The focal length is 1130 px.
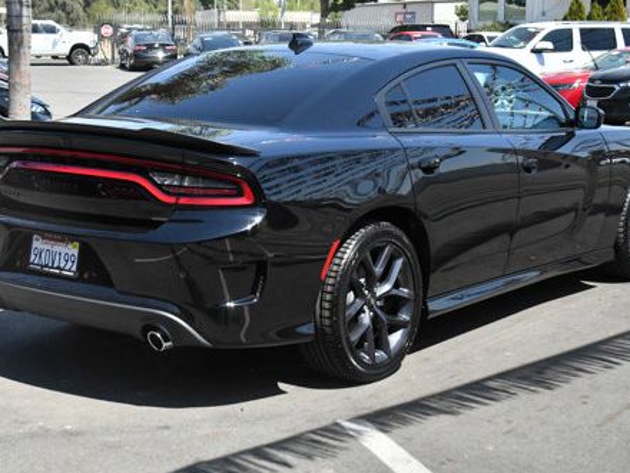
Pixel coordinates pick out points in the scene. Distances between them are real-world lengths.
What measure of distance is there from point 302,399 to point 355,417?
13.6 inches

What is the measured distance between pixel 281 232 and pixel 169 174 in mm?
525

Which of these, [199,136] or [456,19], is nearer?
[199,136]

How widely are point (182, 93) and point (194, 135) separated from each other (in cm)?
93

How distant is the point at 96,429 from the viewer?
182 inches

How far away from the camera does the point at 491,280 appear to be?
6.05 m

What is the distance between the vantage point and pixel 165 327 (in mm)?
4627

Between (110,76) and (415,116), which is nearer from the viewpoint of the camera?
(415,116)

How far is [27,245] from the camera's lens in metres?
5.06

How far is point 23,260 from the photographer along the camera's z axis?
5.09 meters

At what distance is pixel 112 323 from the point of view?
474 cm

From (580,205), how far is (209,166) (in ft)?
9.54

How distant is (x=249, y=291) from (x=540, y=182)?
2297 millimetres

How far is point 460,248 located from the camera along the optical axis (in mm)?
5732

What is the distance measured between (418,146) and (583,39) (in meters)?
18.6

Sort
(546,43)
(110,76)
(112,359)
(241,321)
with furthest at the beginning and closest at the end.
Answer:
(110,76) > (546,43) > (112,359) > (241,321)

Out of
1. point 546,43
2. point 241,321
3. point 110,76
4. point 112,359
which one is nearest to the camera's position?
point 241,321

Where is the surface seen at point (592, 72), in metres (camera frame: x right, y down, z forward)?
(5.27, -3.12, 21.41)

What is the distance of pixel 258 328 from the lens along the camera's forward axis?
15.5ft

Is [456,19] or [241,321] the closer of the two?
[241,321]

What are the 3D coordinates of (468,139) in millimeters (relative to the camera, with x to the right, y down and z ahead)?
(798, -501, 5835)

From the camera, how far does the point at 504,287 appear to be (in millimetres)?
6094

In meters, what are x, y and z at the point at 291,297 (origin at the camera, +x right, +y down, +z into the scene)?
(-0.10, 0.26, 4.80)
